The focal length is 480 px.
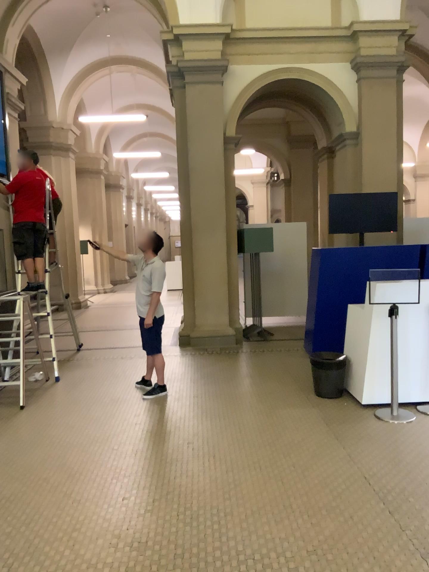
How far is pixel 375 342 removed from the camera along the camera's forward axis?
168 inches

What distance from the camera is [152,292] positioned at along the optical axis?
4879mm

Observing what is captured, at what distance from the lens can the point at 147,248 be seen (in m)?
4.85

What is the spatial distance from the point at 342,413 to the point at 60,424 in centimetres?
251

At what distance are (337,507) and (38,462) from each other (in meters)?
2.14

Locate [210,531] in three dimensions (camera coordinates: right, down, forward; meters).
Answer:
(-0.03, 1.35, 2.61)

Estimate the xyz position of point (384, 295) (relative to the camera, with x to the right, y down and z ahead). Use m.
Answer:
(1.55, 0.10, 4.40)

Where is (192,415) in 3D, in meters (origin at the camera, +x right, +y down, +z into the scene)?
(-0.21, 1.20, 4.36)

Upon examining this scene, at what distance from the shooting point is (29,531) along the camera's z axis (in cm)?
268

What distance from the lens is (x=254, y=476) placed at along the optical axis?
3.19 metres

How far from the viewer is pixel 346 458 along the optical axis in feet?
11.2

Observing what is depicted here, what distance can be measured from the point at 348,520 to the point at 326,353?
2291mm

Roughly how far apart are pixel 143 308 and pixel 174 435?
4.87 ft

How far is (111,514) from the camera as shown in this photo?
2814 mm

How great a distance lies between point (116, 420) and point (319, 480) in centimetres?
198

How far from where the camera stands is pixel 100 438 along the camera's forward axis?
392 cm

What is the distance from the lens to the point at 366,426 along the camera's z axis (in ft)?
13.1
